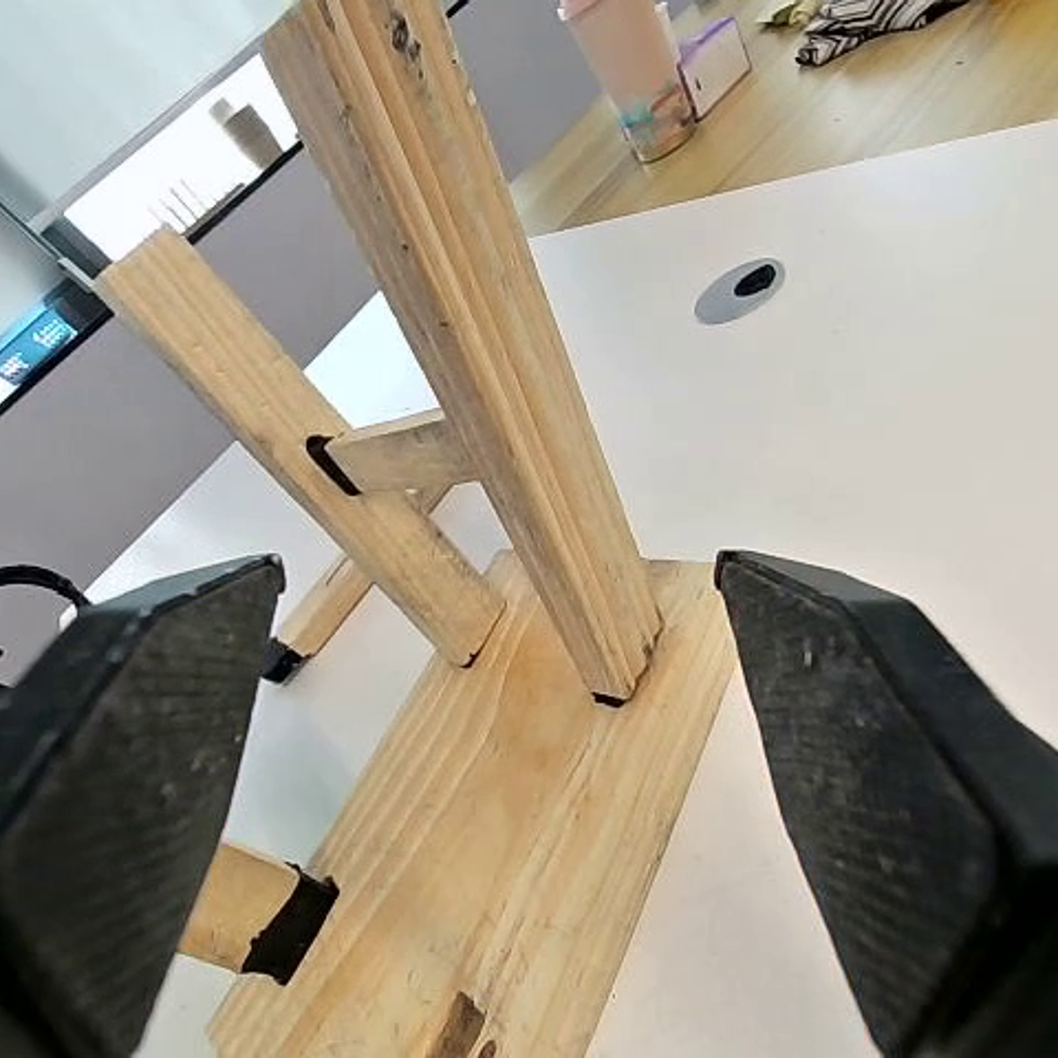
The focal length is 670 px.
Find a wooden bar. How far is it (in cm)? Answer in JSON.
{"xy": [371, 78], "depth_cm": 12.8}
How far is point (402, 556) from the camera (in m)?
0.293
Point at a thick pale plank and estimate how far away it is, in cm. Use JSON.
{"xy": [159, 287], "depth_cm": 25.1}
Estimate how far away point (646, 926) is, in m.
0.198
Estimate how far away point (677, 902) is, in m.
0.197
